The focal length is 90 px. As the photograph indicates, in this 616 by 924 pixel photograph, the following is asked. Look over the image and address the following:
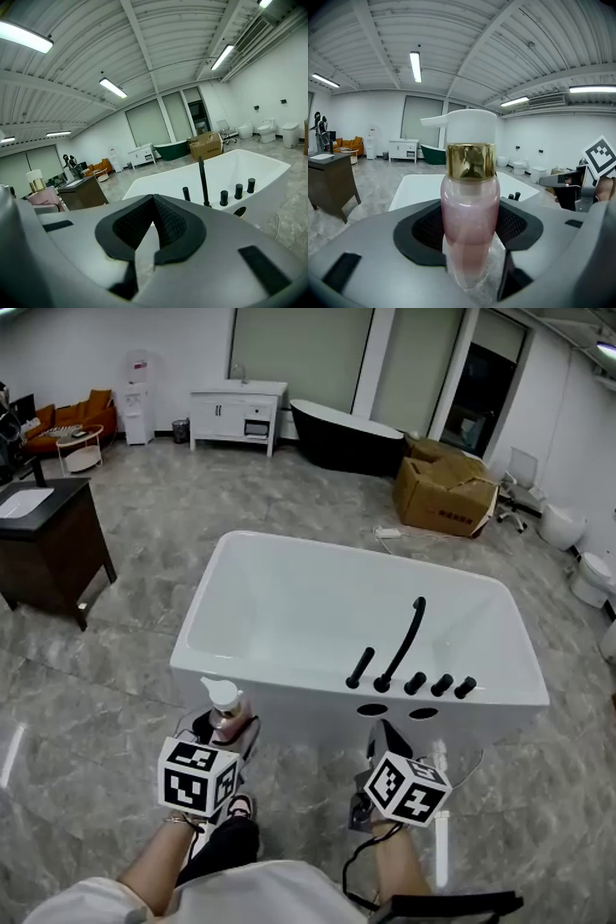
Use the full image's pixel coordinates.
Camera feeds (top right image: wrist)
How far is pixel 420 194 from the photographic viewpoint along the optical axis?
744 mm

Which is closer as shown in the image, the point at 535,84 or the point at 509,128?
the point at 535,84

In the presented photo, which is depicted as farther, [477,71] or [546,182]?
[477,71]

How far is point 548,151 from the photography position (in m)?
2.43

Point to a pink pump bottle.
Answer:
(470, 228)

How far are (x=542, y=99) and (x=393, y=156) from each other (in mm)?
5260

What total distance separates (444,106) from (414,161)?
251.7 cm

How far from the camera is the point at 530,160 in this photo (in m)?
3.10

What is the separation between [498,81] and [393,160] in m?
4.39

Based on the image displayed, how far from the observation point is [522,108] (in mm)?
3100

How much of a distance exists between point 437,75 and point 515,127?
3908mm

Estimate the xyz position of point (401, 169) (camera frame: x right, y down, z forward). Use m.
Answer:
(-1.760, 0.437, 2.380)

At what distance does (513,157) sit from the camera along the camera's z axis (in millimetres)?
3957

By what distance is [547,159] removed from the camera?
8.006 feet

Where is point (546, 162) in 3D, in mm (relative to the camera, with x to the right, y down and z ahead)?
(3023, 285, 2477)

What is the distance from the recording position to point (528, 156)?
319.2 centimetres

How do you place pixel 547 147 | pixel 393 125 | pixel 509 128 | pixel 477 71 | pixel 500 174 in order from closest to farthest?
pixel 500 174 < pixel 477 71 < pixel 547 147 < pixel 393 125 < pixel 509 128

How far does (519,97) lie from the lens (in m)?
2.21
